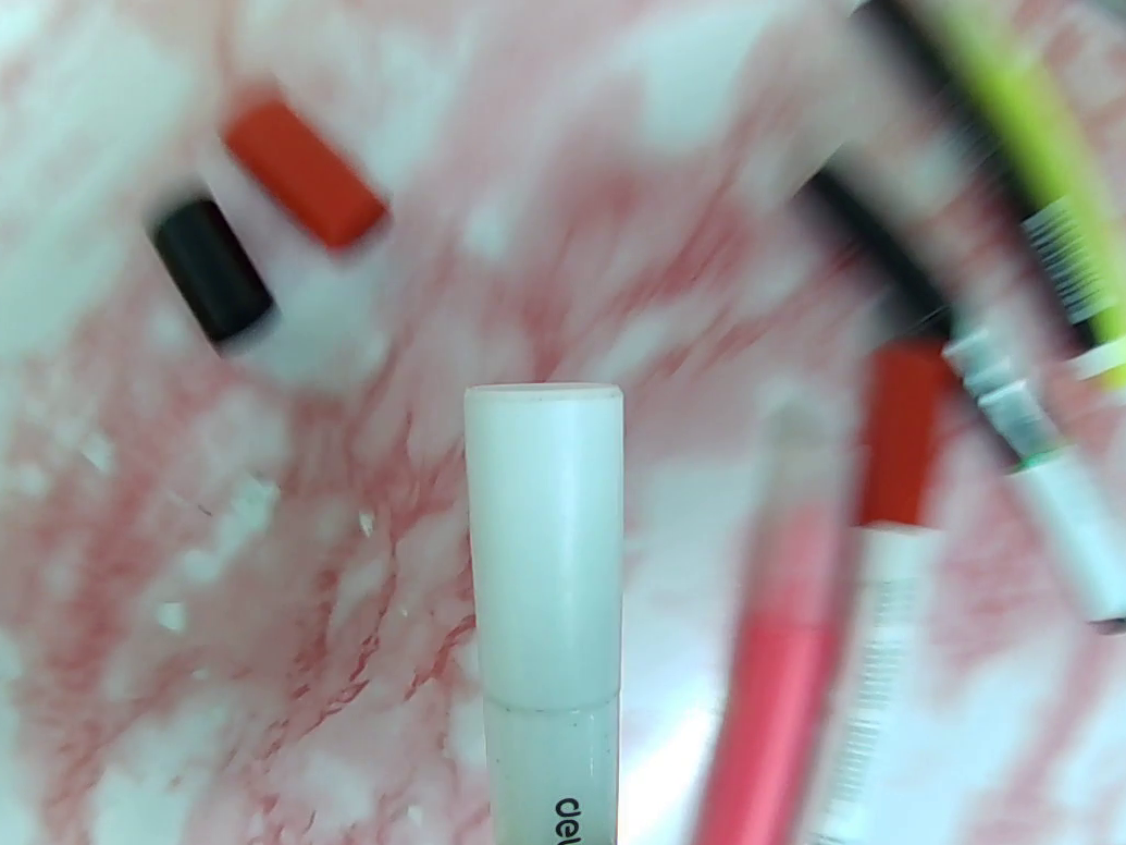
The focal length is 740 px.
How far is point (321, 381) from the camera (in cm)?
13.5
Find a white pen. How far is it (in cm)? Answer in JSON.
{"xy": [545, 447], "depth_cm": 6.3}
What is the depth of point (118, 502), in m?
0.131
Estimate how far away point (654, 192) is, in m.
0.139
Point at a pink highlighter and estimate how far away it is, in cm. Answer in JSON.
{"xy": [787, 636], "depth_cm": 13.8}
